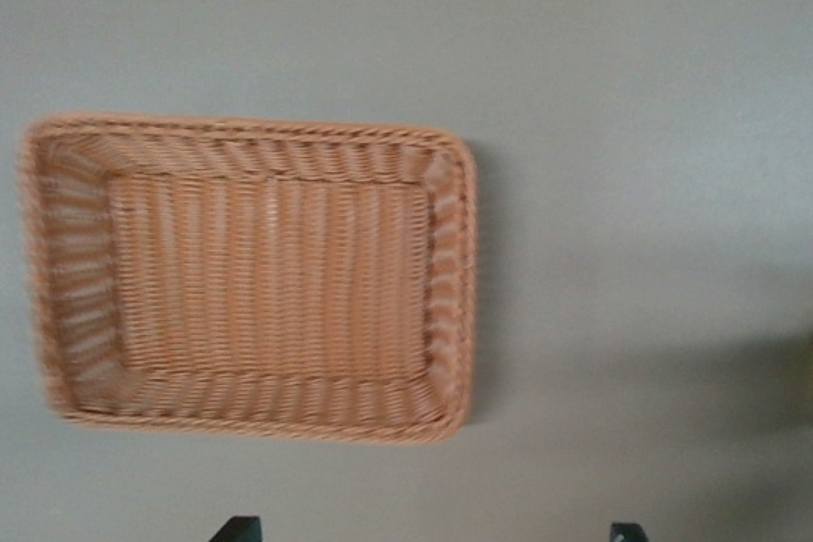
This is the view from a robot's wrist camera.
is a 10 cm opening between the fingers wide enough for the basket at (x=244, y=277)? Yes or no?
no

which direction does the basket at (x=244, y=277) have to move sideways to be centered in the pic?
right

